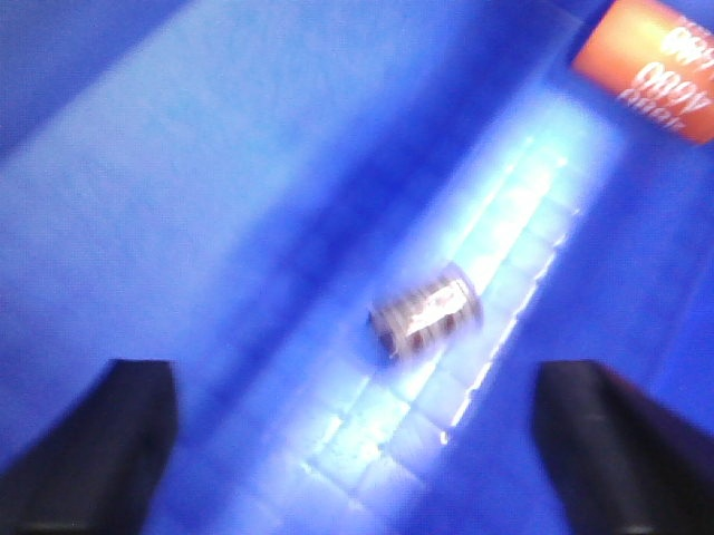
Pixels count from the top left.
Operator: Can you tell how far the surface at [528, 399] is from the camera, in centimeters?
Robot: 29.0 centimeters from the camera.
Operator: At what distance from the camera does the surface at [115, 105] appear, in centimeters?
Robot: 31.0 centimeters.
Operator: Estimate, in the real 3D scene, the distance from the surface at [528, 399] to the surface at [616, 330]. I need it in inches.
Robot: Approximately 2.4 inches.
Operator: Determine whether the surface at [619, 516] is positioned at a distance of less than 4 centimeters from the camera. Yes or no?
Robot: No
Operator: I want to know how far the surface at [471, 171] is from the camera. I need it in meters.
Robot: Roughly 0.331 meters.
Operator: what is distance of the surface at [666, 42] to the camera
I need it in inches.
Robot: Approximately 12.7 inches.
